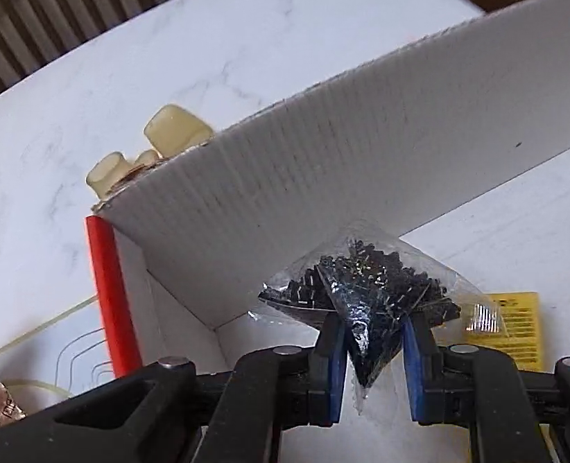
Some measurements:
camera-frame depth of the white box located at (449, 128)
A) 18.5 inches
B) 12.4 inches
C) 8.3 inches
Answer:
C
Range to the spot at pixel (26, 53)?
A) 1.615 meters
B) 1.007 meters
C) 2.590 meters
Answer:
B
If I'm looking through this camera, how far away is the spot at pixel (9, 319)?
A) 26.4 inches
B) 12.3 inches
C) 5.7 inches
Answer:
B
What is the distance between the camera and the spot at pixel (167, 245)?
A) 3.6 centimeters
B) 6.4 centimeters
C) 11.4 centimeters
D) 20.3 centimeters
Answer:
D
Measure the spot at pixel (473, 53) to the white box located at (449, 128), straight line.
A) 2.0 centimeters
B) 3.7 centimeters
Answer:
B
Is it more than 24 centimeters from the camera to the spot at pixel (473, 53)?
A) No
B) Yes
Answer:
A
